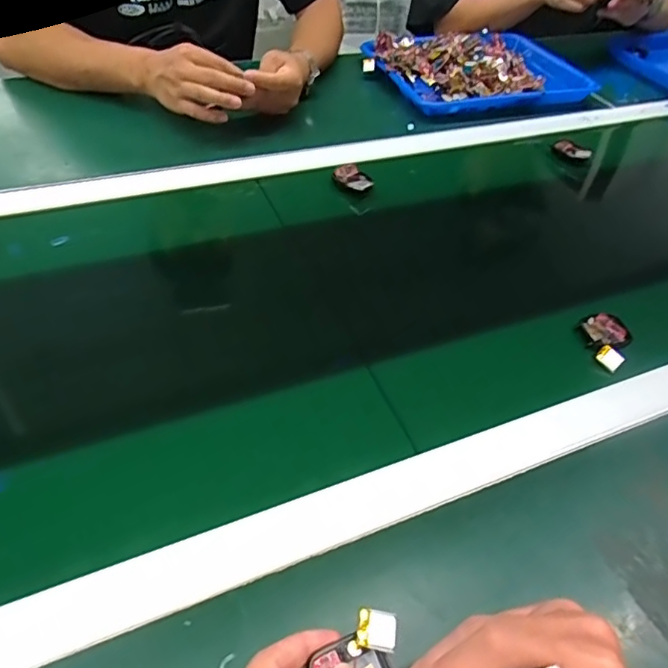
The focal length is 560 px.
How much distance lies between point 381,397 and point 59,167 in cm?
47.0

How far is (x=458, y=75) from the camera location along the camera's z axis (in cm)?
82.8

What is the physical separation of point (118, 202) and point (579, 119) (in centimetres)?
68.1

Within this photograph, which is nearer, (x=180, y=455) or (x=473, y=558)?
(x=473, y=558)

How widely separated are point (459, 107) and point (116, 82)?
47.4 cm

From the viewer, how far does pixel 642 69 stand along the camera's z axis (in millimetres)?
990

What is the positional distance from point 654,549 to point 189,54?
686 millimetres

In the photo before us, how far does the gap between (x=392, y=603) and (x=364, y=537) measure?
44 millimetres

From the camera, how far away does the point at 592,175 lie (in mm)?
2224

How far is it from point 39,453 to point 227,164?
0.535 metres

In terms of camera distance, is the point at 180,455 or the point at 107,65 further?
the point at 107,65

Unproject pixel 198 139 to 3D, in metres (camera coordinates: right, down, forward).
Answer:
(-0.176, -0.253, 0.726)

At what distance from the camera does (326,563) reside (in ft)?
1.190

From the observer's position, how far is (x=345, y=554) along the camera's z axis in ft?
1.205

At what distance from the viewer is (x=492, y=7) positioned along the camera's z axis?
1.010 m

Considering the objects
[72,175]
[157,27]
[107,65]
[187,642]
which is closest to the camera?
[187,642]

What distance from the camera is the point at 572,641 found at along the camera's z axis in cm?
25.0

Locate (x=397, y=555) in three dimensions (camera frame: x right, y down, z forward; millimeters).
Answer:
(42, 147, 368)

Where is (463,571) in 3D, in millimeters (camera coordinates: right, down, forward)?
(86, 157, 368)

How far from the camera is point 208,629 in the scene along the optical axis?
12.99 inches

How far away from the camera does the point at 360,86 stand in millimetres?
876

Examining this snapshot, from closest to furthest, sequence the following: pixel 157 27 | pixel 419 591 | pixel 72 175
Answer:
pixel 419 591
pixel 72 175
pixel 157 27

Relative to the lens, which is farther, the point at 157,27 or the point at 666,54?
the point at 666,54
